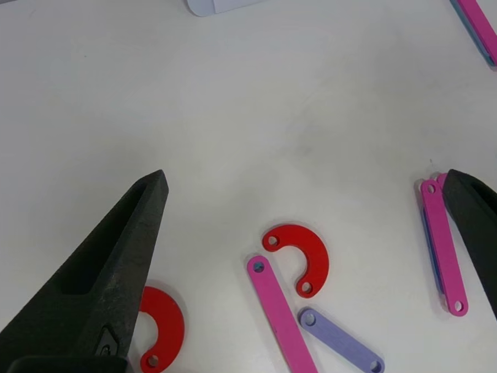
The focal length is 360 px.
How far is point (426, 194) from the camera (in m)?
0.345
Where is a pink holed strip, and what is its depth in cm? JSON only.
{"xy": [281, 319], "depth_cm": 29.8}
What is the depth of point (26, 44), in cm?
32.2
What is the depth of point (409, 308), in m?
0.328
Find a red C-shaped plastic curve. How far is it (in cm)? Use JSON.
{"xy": [158, 305], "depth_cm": 28.4}
